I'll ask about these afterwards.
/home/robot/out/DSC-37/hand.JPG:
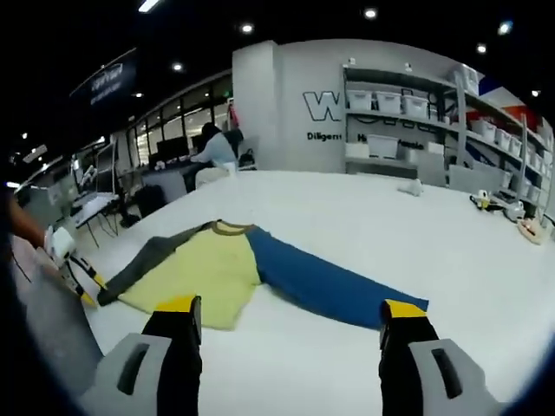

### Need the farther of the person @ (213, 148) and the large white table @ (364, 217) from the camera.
The person sits farther back.

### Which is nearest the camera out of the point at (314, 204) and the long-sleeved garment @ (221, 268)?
Should be the long-sleeved garment @ (221, 268).

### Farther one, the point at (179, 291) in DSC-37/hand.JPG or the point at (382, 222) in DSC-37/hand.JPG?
The farther one is the point at (382, 222) in DSC-37/hand.JPG.

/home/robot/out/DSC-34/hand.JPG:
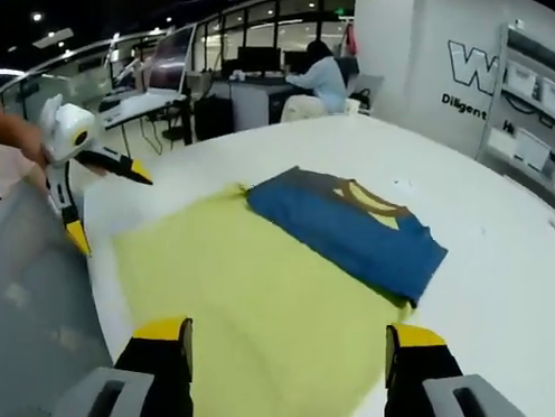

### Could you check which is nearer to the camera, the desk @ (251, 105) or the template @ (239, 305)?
The template is nearer the lens.

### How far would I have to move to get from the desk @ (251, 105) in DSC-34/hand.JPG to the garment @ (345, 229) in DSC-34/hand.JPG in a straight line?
roughly 218.6 cm

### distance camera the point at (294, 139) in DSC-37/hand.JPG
About 258.5 cm from the camera.

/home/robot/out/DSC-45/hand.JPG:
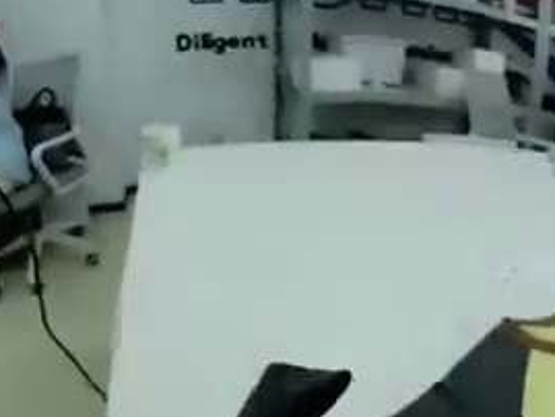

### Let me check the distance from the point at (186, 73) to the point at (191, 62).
6.6 cm or so.

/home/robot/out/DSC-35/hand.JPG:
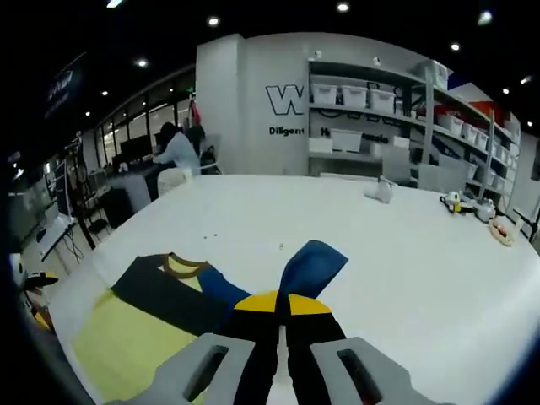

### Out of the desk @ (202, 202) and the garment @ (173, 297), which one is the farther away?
The desk, it's more distant.

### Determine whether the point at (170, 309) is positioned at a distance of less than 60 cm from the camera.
Yep.

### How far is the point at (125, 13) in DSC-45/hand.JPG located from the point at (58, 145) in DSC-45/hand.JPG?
Roughly 103.2 cm in a straight line.

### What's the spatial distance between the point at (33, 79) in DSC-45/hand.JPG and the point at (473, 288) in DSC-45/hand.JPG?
That's roughly 200.5 cm.

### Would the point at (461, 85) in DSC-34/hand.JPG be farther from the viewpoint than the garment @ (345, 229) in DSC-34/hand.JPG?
Yep.

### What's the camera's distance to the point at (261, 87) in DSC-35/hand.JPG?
209.6 cm from the camera.

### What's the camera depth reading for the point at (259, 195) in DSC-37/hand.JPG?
That's 74.7 cm.

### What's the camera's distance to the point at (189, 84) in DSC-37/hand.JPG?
Roughly 284.4 cm.

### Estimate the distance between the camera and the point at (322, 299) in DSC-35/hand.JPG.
31.0 cm.

